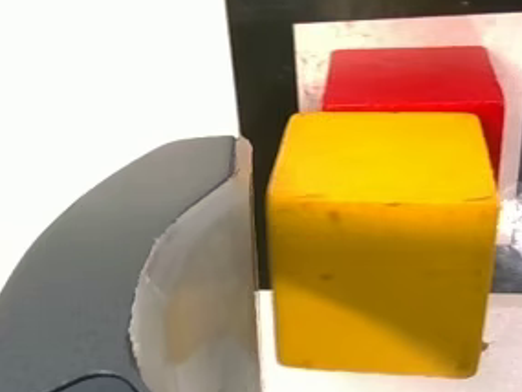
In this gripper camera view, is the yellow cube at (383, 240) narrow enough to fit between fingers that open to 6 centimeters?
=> Yes.
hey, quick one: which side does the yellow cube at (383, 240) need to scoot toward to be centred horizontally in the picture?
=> Left.
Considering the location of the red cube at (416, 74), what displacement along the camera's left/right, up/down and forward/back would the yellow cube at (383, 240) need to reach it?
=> Right 1.7 centimeters; up 3.8 centimeters; forward 4.5 centimeters.
